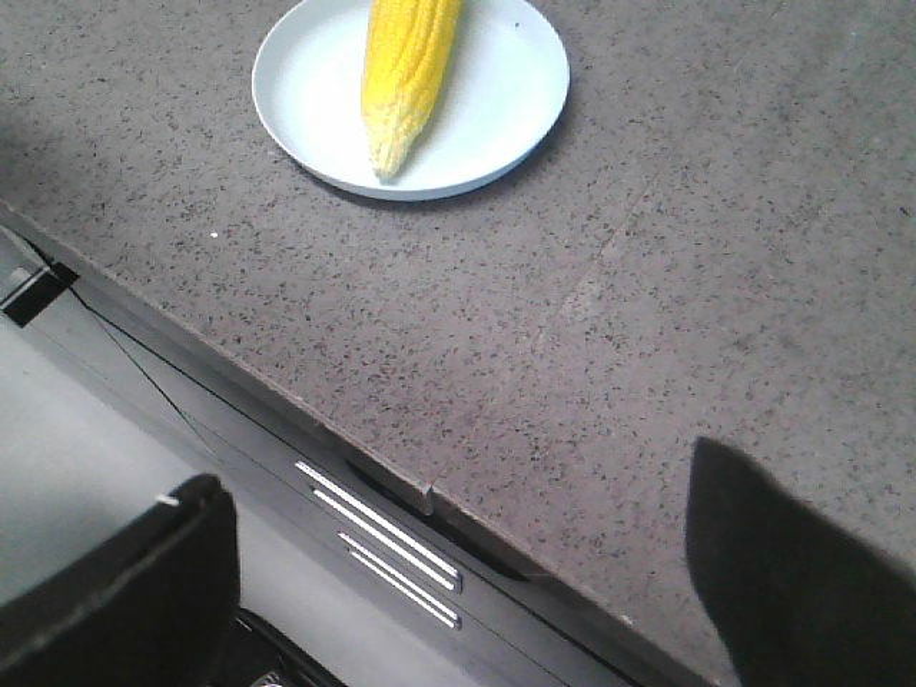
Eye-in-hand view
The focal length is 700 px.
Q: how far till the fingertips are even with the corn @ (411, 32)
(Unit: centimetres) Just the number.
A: 32.4
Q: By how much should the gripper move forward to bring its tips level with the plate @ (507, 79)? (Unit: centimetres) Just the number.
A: 36.2
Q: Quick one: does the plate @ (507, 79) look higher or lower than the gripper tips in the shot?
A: Higher.
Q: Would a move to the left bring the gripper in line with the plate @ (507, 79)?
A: Nope.
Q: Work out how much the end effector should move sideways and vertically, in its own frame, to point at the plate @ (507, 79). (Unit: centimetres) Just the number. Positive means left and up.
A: (-2.7, 6.1)
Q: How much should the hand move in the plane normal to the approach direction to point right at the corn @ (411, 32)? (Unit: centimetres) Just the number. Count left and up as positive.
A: (2.9, 8.6)
